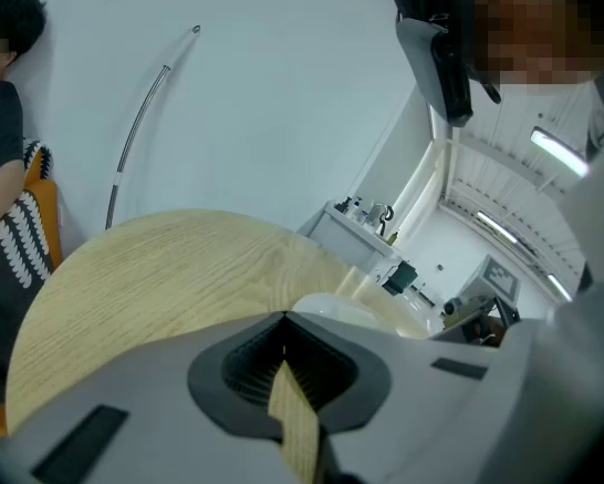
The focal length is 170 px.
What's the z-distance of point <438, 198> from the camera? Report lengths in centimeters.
The camera is 368.0 cm from point <438, 198>.
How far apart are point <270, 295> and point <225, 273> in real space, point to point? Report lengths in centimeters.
Straight line: 6.0 cm.
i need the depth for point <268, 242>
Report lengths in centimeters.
32.0 cm.
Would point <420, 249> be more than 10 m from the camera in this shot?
no
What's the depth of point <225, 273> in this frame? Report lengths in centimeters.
Roughly 18.3 cm.
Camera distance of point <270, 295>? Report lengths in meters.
Around 0.196 m.
